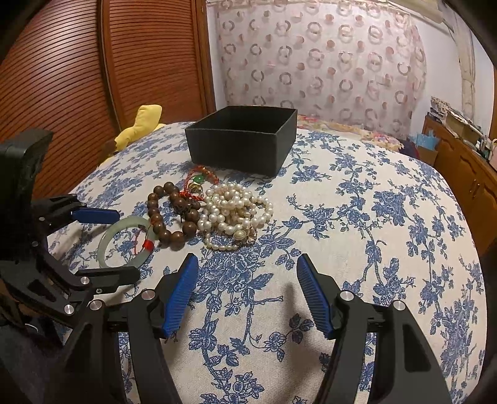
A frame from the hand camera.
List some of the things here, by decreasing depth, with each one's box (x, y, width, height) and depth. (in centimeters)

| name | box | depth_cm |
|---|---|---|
| yellow plush toy | [100, 105, 65, 56] | 59.2 |
| red beaded bracelet | [180, 166, 39, 35] | 21.9 |
| black open box | [185, 106, 112, 71] | 20.5 |
| brown wooden bead bracelet | [147, 182, 54, 67] | 17.6 |
| white pearl necklace | [197, 182, 77, 69] | 17.3 |

